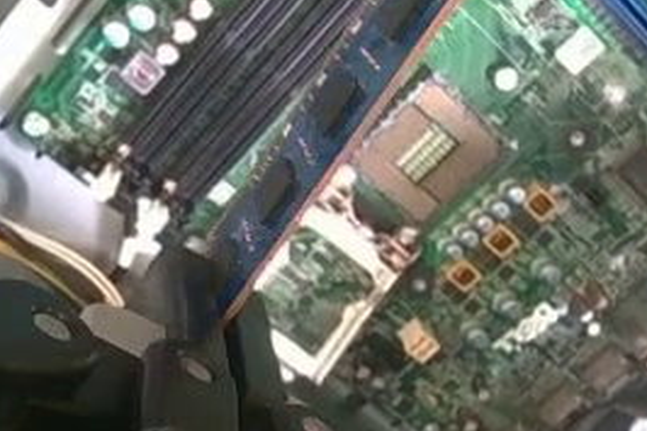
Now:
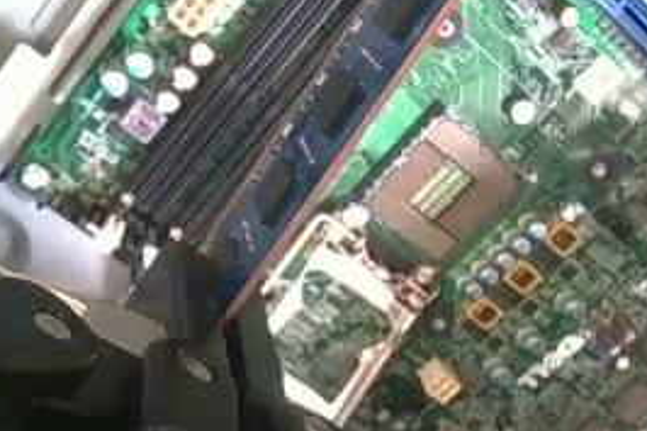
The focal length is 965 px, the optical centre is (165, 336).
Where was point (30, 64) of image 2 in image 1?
[35, 14]
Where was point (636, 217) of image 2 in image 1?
[610, 187]
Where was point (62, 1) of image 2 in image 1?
out of view
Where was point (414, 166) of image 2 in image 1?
[401, 128]
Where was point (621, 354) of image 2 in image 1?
[593, 320]
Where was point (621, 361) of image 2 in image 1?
[592, 327]
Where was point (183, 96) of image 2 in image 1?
[182, 49]
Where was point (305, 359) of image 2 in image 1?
[290, 315]
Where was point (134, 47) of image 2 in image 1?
[137, 0]
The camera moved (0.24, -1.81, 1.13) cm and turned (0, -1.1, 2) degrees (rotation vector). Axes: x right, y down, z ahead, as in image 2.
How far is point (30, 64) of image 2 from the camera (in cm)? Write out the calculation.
In image 1: (35, 14)
Lens distortion: small
Without the rotation = (35, 14) rotated by (0, 1.1, -2) degrees = (43, 19)
Shift in y = 19 − 64 = -45 px
Pixels from centre = 19 − 336 = -317 px
Depth = (focal length × move down − pixels from centre × move ahead) ÷ shift = (965 × (-1.81) − (-317) × 1.13) ÷ (-45) = (-1746.65 − (-358.21)) ÷ (-45) = -1388.44 ÷ (-45) = 30.9 cm
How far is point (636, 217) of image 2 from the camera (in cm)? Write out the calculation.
In image 1: (610, 187)
Lens distortion: small
Without the rotation = (610, 187) rotated by (0, 1.1, -2) degrees = (627, 170)
Shift in y = 170 − 217 = -47 px
Pixels from centre = 170 − 336 = -166 px
Depth = (focal length × move down − pixels from centre × move ahead) ÷ shift = (965 × (-1.81) − (-166) × 1.13) ÷ (-47) = (-1746.65 − (-187.58)) ÷ (-47) = -1559.07 ÷ (-47) = 33.2 cm
